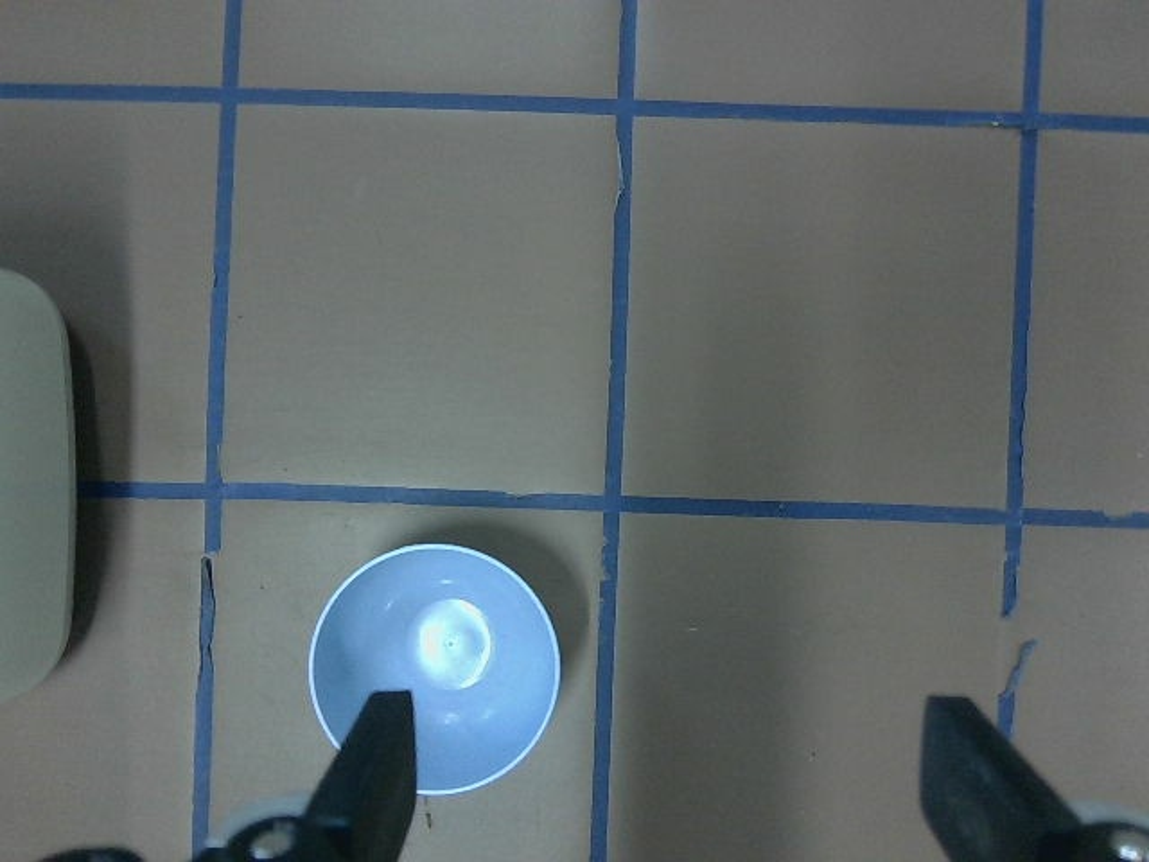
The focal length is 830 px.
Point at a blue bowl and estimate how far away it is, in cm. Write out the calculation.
Pixel: (433, 620)
Opposite edges: (327, 604), (545, 724)
Size in the image = sqrt((545 - 327)^2 + (724 - 604)^2) = 249 px
Real size: about 13.7 cm
Distance = focal length * real size / size in the image = 830 * 13.7 / 249 = 45.7 cm
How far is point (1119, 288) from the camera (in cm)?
49.9
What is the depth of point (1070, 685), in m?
0.50
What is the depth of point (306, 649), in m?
0.51
